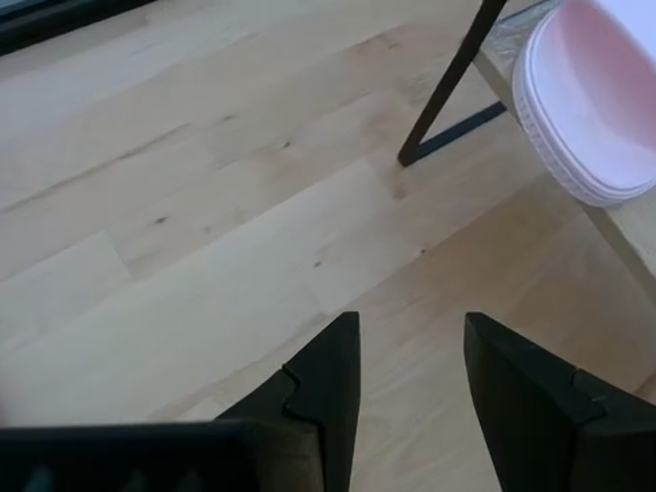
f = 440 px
**Compute the norm of the vector from the pink slide near (617, 94) to pixel (120, 343).
(A) 327 millimeters (B) 154 millimeters (C) 34 millimeters (D) 73 millimeters**
A

**Of the pink slide near (617, 94) and pixel (135, 334), which lies nearer to the camera?
(A) the pink slide near (617, 94) (B) pixel (135, 334)**
A

**i need the depth for pixel (89, 101)
(A) 355 millimeters (B) 198 millimeters**
A

**So how far is pixel (89, 101) from pixel (138, 134)?
(A) 45 millimeters (B) 200 millimeters (C) 95 millimeters**
A

**Find the distance between pixel (23, 373) and pixel (320, 122).
(A) 385 millimeters (B) 193 millimeters (C) 273 millimeters**
C

